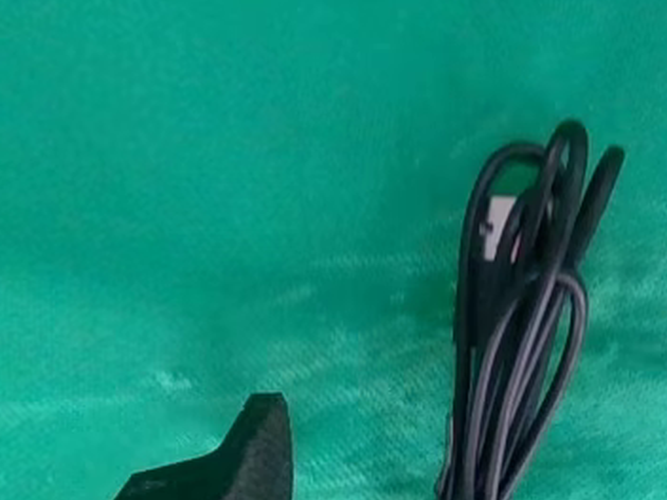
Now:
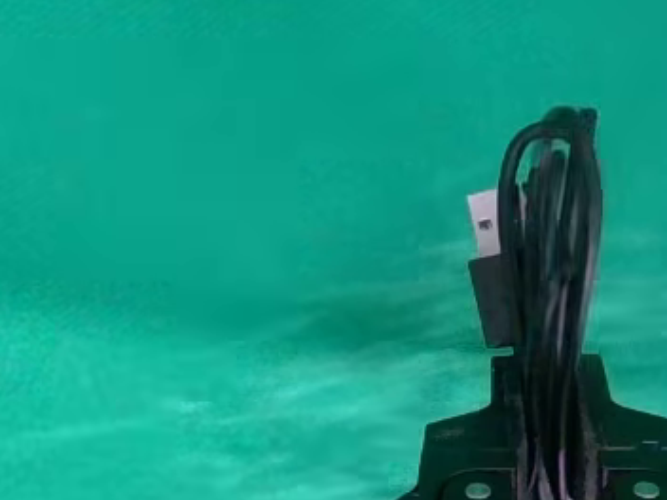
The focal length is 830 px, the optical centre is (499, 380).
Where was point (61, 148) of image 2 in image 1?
[38, 87]
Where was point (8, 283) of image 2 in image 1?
out of view
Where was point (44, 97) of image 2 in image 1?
[19, 27]
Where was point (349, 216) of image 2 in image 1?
[363, 178]
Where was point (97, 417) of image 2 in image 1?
[75, 393]
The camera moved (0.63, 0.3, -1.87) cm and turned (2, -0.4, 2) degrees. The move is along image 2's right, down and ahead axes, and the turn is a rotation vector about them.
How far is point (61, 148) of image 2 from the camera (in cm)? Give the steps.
Match in image 1: (38, 87)
Lens distortion: small
Corrected for the turn = (38, 87) rotated by (-2, 0.4, -2) degrees = (41, 136)
Parallax in x = 41 - 61 = -20 px
Pixels from centre = 41 - 499 = -458 px
Depth = (focal length × move right - pixels from centre × move ahead) / parallax = (830 × 0.63 - (-458) × (-1.87)) / (-20) = (522.9 - 856.46) / (-20) = -333.56 / (-20) = 16.7 cm
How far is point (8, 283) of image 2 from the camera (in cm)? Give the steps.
Match in image 1: out of view, so can't triangulate
Depth by eye ≈ 17.5 cm
